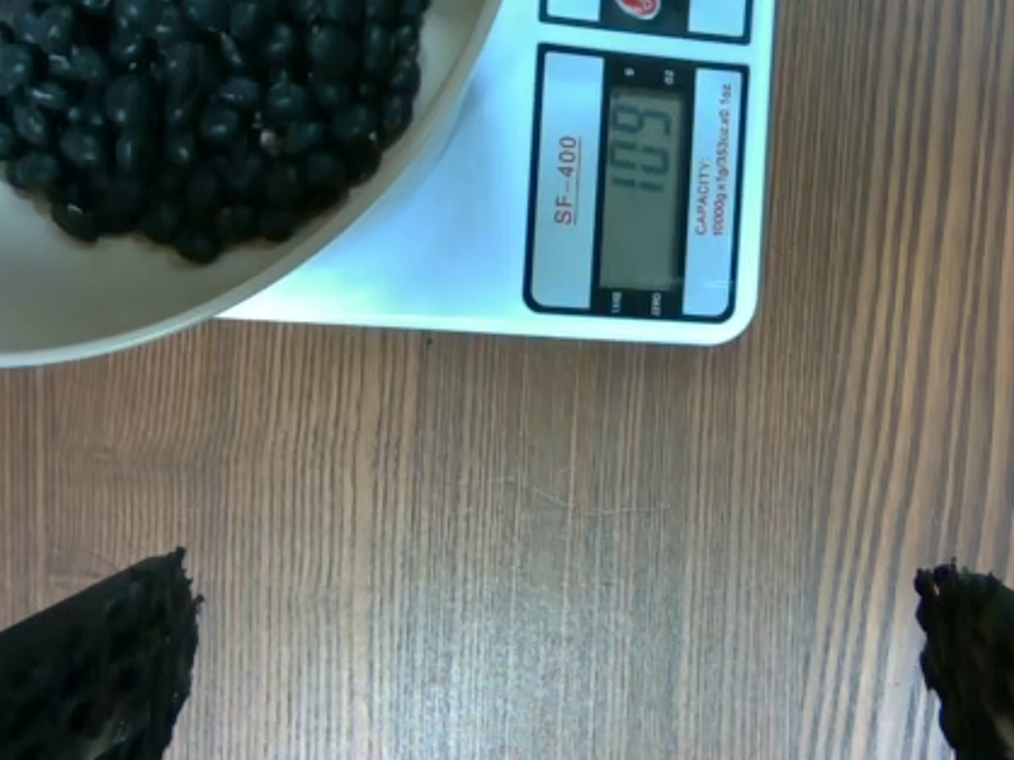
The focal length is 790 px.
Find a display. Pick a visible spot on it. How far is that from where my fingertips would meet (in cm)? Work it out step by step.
Where the fingertips would meet: at (570, 604), depth ≈ 9.5 cm
Display: at (642, 194), depth ≈ 20.2 cm
Forward = object depth − fingertip depth = 20.2 − 9.5 = 10.7 cm
Right of the fingertips ≈ 1.7 cm
Down from the fingertips ≈ -6.8 cm
Straight-line distance = √(forward² + right² + down²) = √(10.7² + 1.7² + (-6.8)²) = 12.8 cm
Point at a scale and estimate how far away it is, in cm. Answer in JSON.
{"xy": [572, 228], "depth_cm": 20.0}
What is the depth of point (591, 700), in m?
0.225
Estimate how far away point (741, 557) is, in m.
0.225
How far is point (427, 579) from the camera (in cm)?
22.2
